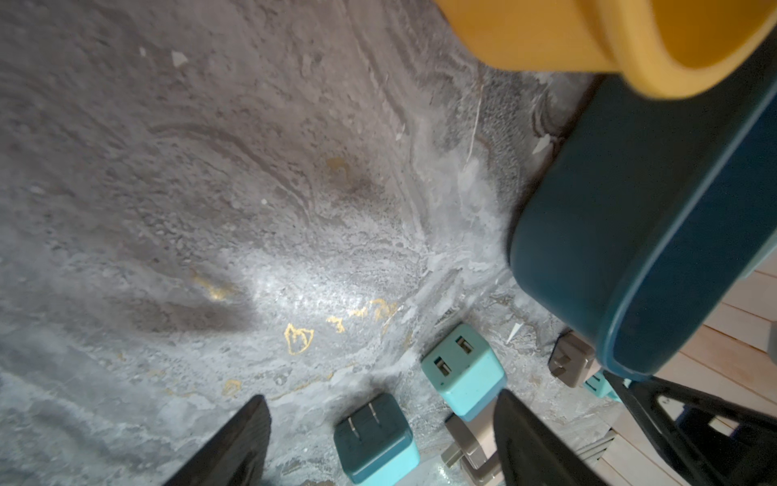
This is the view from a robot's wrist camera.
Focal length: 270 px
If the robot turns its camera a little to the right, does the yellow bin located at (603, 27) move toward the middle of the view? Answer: Yes.
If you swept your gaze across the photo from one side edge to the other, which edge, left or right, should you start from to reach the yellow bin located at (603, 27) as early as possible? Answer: Right.
